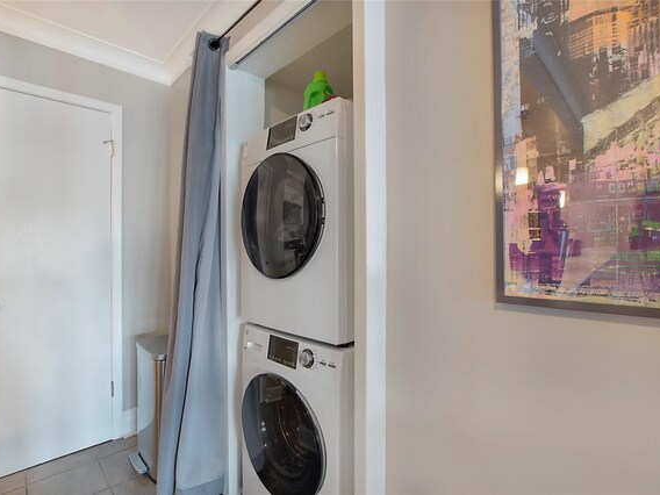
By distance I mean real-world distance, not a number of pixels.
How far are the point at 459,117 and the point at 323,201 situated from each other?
493 millimetres

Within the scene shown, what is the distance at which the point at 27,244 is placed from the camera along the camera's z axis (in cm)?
183

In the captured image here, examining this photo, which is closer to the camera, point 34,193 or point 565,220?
point 565,220

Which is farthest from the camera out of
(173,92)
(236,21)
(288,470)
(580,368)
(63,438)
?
(173,92)

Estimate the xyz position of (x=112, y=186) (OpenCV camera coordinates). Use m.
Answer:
(-1.44, -0.40, 2.12)

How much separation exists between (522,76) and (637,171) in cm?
34

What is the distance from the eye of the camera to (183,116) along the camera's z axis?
2.22 meters

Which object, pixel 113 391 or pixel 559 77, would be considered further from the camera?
pixel 113 391

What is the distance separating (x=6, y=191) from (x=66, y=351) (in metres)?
0.99

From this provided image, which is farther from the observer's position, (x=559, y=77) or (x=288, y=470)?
(x=288, y=470)

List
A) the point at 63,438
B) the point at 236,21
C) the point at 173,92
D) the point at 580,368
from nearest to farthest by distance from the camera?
1. the point at 580,368
2. the point at 236,21
3. the point at 63,438
4. the point at 173,92

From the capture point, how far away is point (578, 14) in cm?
77

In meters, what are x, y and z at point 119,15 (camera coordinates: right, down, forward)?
(-1.16, -1.27, 1.76)

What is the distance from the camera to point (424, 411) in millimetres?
1015

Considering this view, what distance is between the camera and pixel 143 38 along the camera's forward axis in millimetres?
1966

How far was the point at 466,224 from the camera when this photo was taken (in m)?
0.93

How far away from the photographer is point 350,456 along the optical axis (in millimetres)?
1133

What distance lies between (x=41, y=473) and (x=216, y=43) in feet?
8.35

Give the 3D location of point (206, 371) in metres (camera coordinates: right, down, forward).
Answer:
(-0.61, 0.60, 1.57)

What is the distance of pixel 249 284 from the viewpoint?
148 cm

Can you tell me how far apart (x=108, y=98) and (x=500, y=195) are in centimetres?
243

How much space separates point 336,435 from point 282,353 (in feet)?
1.16

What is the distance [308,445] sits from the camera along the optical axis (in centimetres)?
121
